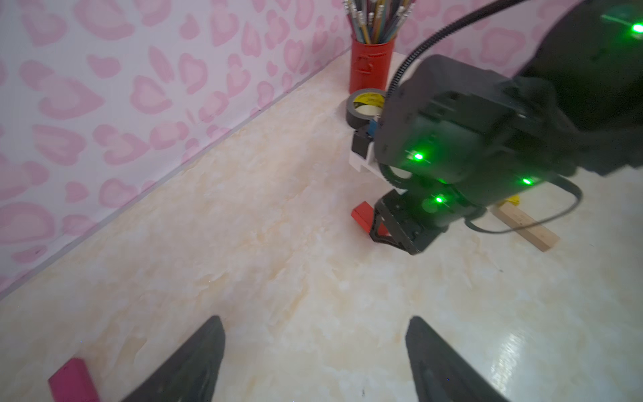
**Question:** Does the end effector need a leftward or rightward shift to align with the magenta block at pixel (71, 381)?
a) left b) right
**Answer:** a

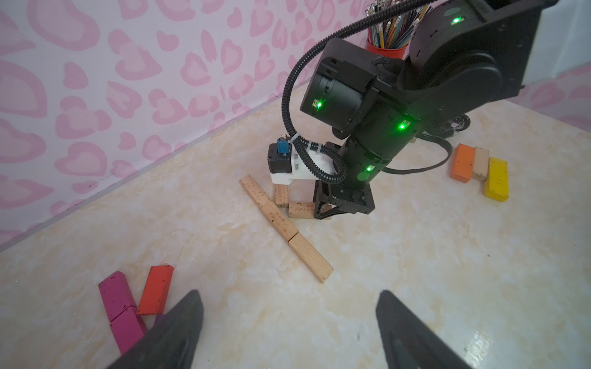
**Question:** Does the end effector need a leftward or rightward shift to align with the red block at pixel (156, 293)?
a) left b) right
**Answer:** a

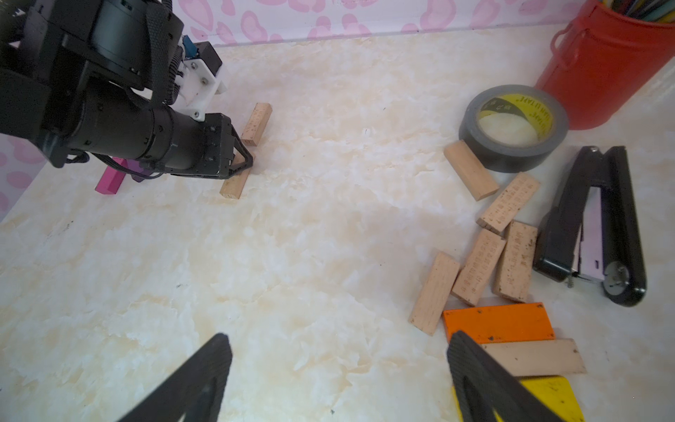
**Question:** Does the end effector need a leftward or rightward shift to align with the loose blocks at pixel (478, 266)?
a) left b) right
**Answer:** b

